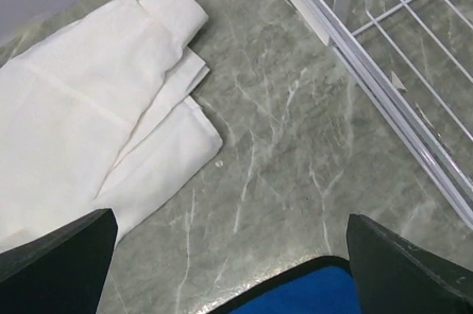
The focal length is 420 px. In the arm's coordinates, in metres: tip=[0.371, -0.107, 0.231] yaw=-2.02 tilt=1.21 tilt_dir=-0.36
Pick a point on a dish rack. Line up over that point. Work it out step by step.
Dish rack: at (454, 15)
Going straight down, the gripper lands at: (298, 272)
Gap right in the image ≈ 0.149 m
Gap up in the image ≈ 0.228 m
Image right, in the arm's axes = (cos(yaw), sin(yaw)) = (cos(-2.02), sin(-2.02)) = (-0.434, -0.901)
Image up, in the arm's axes = (-sin(yaw), cos(yaw)) = (0.901, -0.434)
Move = gap right × image right + gap up × image up = 0.149 × (-0.434, -0.901) + 0.228 × (0.901, -0.434) = (0.141, -0.233) m
Target = tip + move = (0.371, -0.107) + (0.141, -0.233) = (0.512, -0.340) m
Distance to move = √(0.141² + (-0.233)²) = 0.272 m
Already lined up (within 0.02 m)? 0.272 ≥ 0.02, so no
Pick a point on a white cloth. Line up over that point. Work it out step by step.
White cloth: at (60, 129)
Going straight down, the gripper lands at: (298, 272)
Gap right in the image ≈ -0.233 m
Gap up in the image ≈ 0.138 m
Image right, in the arm's axes = (cos(yaw), sin(yaw)) = (cos(-2.02), sin(-2.02)) = (-0.434, -0.901)
Image up, in the arm's axes = (-sin(yaw), cos(yaw)) = (0.901, -0.434)
Move = gap right × image right + gap up × image up = -0.233 × (-0.434, -0.901) + 0.138 × (0.901, -0.434) = (0.225, 0.150) m
Target = tip + move = (0.371, -0.107) + (0.225, 0.150) = (0.596, 0.043) m
Distance to move = √(0.225² + 0.150²) = 0.270 m
Already lined up (within 0.02 m)? 0.270 ≥ 0.02, so no
